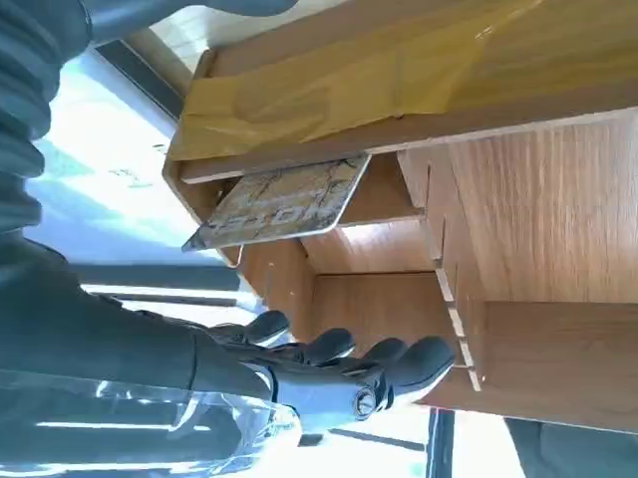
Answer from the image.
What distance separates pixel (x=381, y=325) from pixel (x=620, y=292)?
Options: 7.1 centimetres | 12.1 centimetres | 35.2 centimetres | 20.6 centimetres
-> 12.1 centimetres
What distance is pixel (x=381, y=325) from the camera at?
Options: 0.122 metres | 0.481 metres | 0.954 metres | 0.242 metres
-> 0.242 metres
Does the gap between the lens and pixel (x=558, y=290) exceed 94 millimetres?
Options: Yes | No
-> Yes
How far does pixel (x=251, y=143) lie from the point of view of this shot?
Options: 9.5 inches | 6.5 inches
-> 6.5 inches
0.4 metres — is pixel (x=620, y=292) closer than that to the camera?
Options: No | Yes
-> Yes
